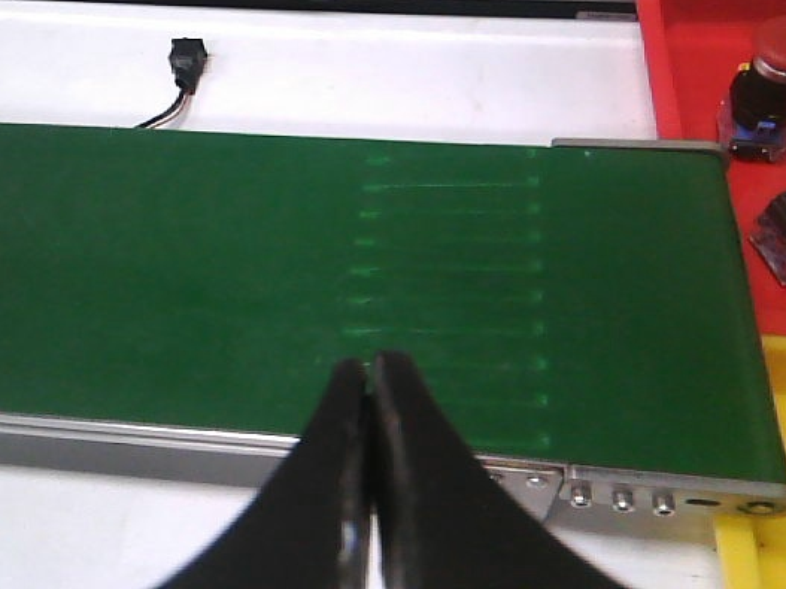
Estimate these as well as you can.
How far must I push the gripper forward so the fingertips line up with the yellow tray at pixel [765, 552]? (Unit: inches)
Approx. 5.4 inches.
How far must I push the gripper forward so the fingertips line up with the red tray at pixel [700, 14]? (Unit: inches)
Approx. 15.4 inches.
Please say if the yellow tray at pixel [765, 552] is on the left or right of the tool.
For the yellow tray at pixel [765, 552], it's right.
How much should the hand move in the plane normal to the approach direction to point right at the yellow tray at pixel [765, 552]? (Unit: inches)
The gripper should go 6.3 inches to the right and 6.5 inches down.
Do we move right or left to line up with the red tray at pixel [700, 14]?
Right, as far as I can tell.
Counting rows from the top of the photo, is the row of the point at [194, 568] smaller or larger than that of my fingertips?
The row number is larger for the point at [194, 568].
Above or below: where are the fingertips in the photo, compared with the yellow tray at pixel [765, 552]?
The fingertips appear above the yellow tray at pixel [765, 552] in the photo.
